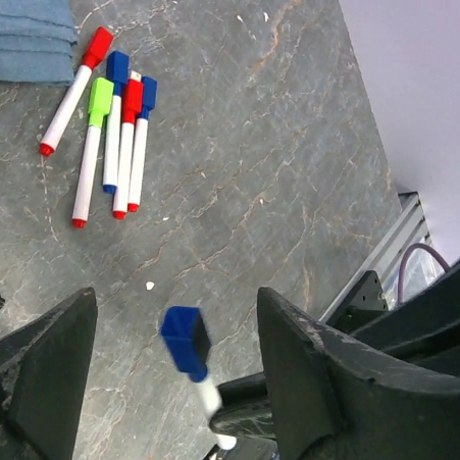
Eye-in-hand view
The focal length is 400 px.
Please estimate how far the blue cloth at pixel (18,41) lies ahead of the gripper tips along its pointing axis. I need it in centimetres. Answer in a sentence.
Projected onto the approach axis, the distance from the fingertips to the blue cloth at pixel (18,41) comes to 15.3 cm.
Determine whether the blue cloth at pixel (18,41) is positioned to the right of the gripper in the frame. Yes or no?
No
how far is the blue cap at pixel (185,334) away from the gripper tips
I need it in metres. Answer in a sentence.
Measured at the fingertips, my distance to the blue cap at pixel (185,334) is 0.020 m.
